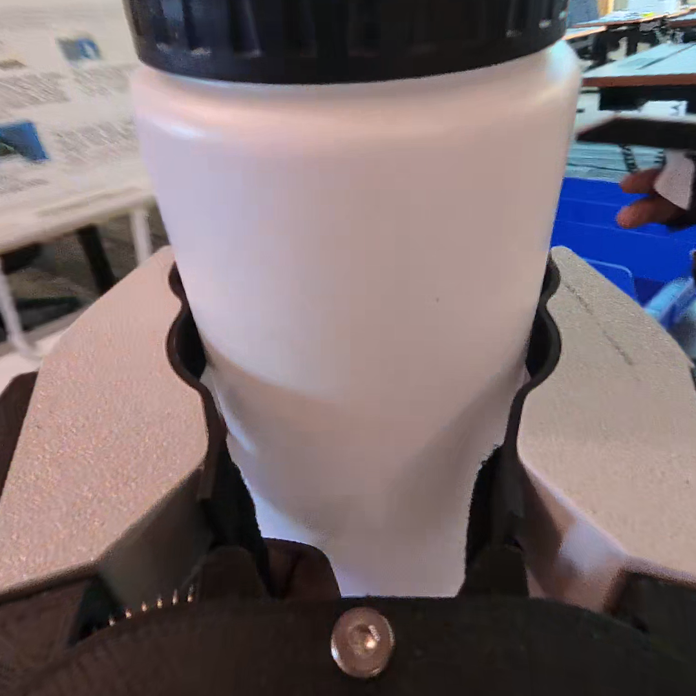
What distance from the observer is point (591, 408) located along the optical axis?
7.9 centimetres

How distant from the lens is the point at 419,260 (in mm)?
69

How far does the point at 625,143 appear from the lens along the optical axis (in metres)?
0.248

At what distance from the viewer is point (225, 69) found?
0.057 m

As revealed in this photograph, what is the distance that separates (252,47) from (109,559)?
0.198ft

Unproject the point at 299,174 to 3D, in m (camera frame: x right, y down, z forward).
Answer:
(-0.006, -0.021, 0.060)

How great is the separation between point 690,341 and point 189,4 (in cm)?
51.3

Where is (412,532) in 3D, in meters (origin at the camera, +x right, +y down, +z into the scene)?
(0.014, 0.036, 0.110)

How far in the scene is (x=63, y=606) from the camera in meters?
0.061

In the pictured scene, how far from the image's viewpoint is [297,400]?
3.48 inches

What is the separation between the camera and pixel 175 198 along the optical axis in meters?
0.073

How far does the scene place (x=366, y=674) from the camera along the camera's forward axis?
0.177 feet

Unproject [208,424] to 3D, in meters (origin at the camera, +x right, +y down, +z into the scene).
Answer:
(-0.020, 0.010, 0.079)

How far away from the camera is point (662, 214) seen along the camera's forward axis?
0.277 meters
